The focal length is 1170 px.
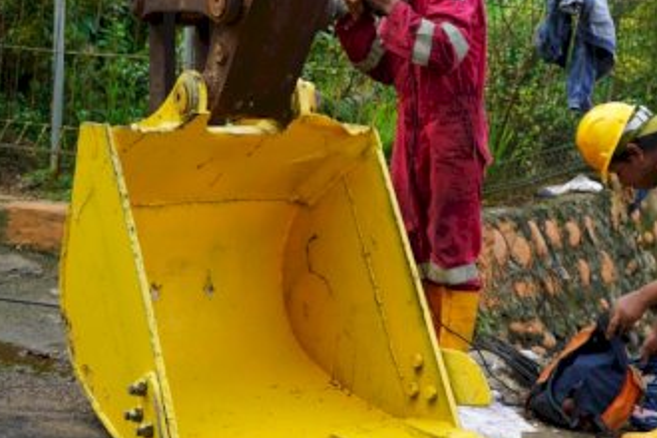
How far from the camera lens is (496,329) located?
5976mm

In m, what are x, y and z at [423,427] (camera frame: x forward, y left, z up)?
(3.27, -0.26, -0.58)

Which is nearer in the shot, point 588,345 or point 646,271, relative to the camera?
point 588,345

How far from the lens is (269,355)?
3750 millimetres

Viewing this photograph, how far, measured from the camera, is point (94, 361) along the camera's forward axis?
3304 mm

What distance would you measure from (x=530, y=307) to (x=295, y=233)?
2.91 m

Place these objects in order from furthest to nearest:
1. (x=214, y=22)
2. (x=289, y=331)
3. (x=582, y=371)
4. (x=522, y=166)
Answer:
(x=522, y=166) > (x=582, y=371) > (x=289, y=331) > (x=214, y=22)

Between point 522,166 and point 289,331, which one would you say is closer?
point 289,331

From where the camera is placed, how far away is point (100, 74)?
6696mm

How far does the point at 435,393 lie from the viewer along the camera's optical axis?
3.26 m

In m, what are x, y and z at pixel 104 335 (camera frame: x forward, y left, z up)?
(3.18, 0.60, -0.31)

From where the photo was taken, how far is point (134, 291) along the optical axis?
2.95 m

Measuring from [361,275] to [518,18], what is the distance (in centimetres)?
407

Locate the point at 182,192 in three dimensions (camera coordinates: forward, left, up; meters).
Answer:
(3.57, 0.44, 0.08)

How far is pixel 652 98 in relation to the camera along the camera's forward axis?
927cm

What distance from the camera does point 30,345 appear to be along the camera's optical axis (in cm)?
462

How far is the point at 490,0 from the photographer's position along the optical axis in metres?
7.04

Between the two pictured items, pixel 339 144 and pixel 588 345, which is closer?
pixel 339 144

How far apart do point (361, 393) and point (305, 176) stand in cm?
70

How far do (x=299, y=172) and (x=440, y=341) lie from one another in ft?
3.29

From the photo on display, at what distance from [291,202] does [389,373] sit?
0.69 m

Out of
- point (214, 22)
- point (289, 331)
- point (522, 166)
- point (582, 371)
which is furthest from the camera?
point (522, 166)

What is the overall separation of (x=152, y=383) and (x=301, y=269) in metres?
1.02
